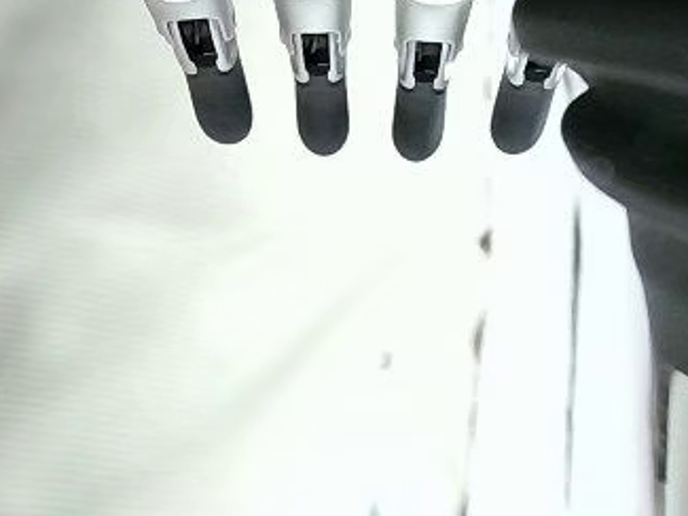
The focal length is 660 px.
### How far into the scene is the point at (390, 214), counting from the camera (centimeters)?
about 47.0 centimeters

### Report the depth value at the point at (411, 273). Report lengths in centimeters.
about 49.0 centimeters

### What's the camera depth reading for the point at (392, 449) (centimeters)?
about 45.7 centimeters

